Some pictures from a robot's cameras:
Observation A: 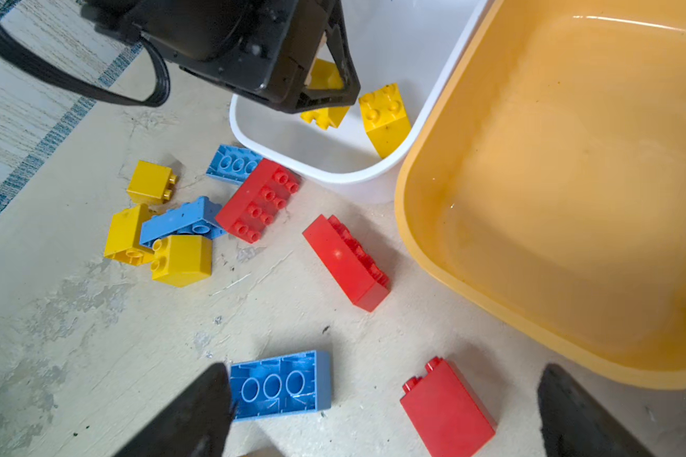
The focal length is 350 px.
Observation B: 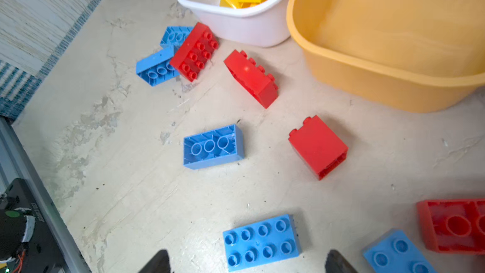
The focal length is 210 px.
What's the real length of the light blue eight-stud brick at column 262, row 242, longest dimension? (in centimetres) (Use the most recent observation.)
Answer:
6.7
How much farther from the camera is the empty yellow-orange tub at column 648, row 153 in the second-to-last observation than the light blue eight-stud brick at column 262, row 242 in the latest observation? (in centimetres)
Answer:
4.1
